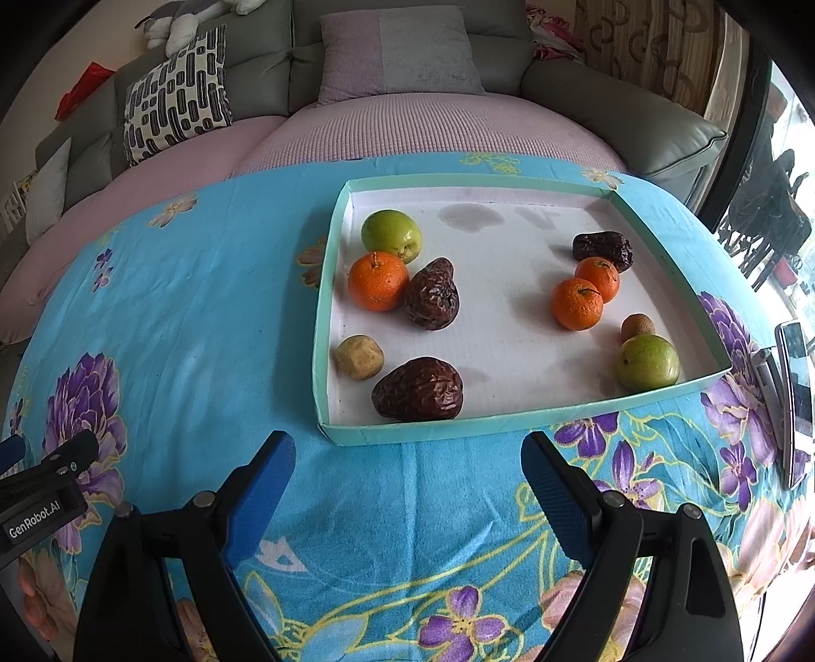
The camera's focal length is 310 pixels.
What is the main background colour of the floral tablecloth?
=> The main background colour of the tablecloth is bright blue.
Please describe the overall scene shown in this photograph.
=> A shallow tray holding green, orange, brown and dark wrinkled fruit rests on a table covered with a floral cloth. The two jaws of a gripper extend into view from the bottom edge. Behind the table stands a sofa with several cushions and a pink cover.
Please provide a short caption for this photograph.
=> Assorted fruit in a shallow tray
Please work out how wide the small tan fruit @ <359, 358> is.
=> approximately 26 mm
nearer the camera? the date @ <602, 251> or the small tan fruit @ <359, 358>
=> the small tan fruit
